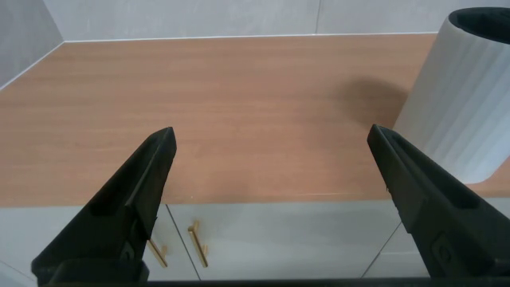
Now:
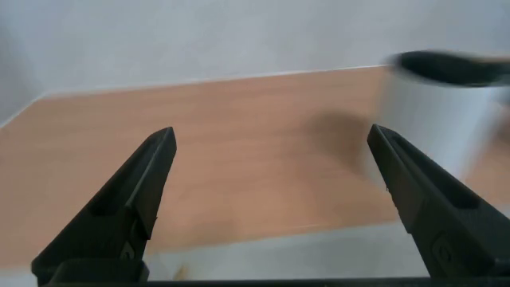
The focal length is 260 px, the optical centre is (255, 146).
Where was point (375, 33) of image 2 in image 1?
out of view
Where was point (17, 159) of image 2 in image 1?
[38, 105]
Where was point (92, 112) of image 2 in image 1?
[112, 63]
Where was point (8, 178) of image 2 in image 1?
[29, 122]
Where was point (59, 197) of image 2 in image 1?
[77, 144]
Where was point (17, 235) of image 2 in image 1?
[37, 176]
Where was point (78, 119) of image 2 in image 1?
[97, 69]
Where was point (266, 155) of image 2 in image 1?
[287, 117]
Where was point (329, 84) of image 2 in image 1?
[361, 48]
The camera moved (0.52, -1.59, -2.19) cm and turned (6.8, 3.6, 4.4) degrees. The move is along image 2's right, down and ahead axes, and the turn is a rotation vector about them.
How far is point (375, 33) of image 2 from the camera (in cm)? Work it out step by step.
In image 1: out of view, so can't triangulate
Depth ≈ 84.4 cm
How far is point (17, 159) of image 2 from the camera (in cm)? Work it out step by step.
In image 1: (38, 105)
Lens distortion: too large to triangulate
Depth ≈ 53.1 cm
